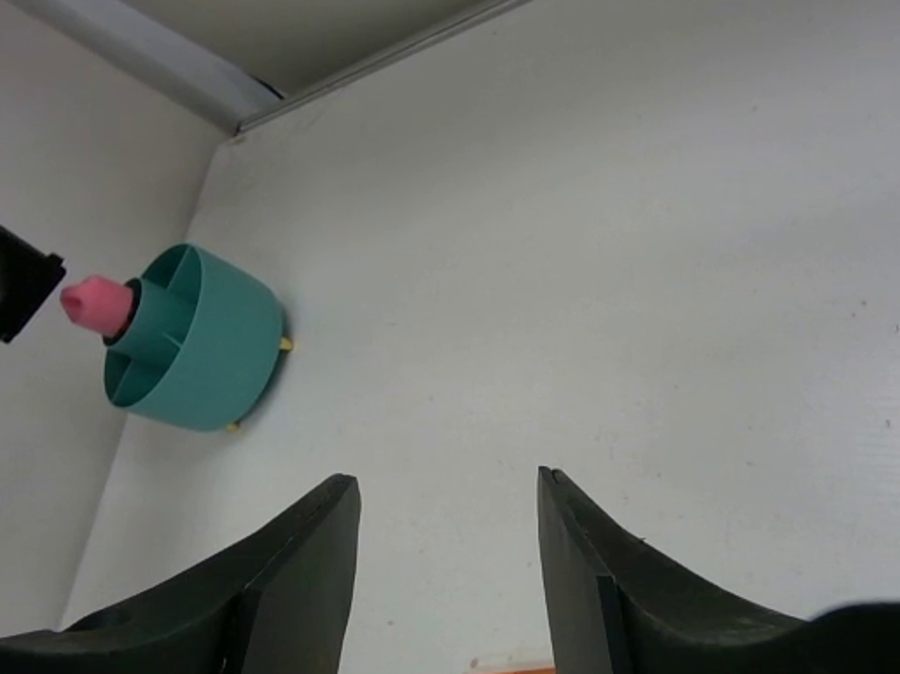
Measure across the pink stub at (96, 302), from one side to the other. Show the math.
Physical span ≈ 3.8 cm
Edges: (86, 327), (106, 280)
Span in the image = √((106 - 86)² + (327 - 280)²) = 51 px
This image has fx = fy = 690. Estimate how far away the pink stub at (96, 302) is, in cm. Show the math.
Distance from the camera = focal length · physical span / span in the image = 690 · 3.8 / 51 = 51.4 cm
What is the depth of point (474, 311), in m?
0.468
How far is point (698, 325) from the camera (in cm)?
36.1
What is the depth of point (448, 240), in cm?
50.9
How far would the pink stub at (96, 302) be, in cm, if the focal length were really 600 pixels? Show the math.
Distance from the camera = focal length · physical span / span in the image = 600 · 3.8 / 51 = 44.7 cm
